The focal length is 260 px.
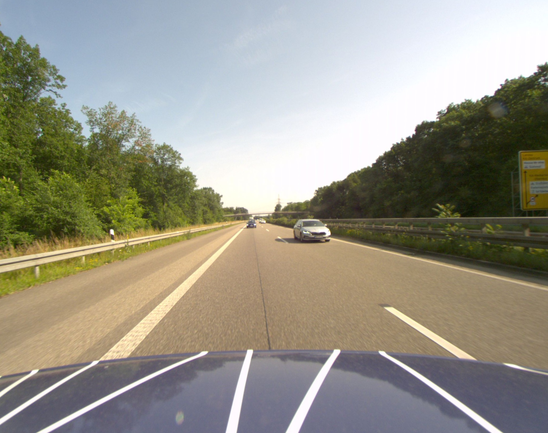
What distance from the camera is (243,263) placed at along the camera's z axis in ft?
31.6

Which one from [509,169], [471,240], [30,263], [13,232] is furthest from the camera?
[509,169]

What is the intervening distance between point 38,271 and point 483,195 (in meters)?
62.1

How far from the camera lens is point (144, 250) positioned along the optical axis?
13.0 m

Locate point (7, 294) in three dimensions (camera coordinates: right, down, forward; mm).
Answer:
(-6296, 1828, 5445)

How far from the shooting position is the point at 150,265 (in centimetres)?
954

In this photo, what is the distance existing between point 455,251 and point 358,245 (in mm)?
5897

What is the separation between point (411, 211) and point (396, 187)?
490 inches

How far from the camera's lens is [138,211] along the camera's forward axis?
51.7m

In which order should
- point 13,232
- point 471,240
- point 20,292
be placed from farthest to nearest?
point 13,232 > point 471,240 > point 20,292

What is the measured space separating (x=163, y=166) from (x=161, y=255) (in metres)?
60.2

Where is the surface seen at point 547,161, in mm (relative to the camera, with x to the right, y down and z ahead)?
(21561, -4347, 22811)

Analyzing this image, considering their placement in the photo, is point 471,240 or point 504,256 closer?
point 504,256

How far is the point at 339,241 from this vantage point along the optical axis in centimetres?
1787

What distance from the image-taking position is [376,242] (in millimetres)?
14609

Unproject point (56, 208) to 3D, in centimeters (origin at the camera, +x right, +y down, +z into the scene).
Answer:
(-2423, -93, 2627)

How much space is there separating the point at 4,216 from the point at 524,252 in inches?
1385

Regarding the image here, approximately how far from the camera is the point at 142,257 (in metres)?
11.8

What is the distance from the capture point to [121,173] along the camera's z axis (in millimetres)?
45644

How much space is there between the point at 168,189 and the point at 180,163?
7653mm

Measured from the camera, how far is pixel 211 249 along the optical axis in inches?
572

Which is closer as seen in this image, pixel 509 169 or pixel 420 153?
pixel 509 169
